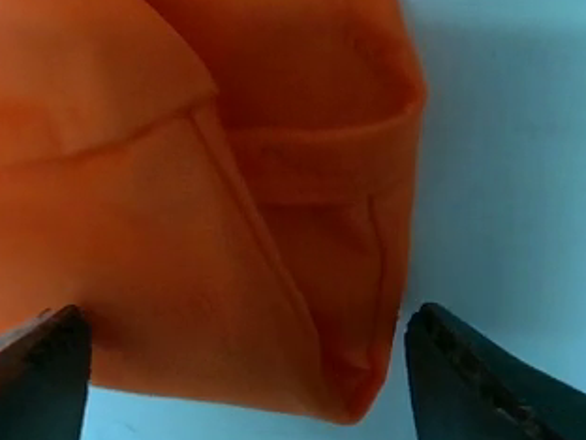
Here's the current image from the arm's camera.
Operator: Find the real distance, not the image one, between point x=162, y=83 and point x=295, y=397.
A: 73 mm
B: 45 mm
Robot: A
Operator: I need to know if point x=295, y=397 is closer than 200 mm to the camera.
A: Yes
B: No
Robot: A
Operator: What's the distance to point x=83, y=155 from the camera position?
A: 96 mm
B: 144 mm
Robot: B
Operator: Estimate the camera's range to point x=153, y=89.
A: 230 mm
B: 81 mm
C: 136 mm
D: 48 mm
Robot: C
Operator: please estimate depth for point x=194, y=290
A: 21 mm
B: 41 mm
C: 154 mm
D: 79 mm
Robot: C
